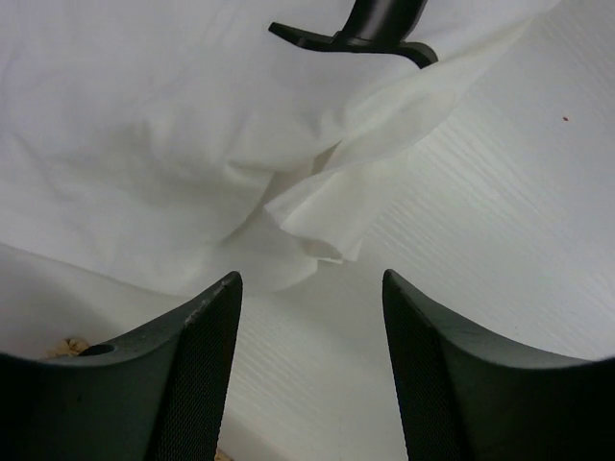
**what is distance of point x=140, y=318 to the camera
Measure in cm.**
25.5

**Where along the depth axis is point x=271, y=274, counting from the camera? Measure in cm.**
25.1

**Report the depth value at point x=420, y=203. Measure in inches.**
9.6

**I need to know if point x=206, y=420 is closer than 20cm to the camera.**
Yes.

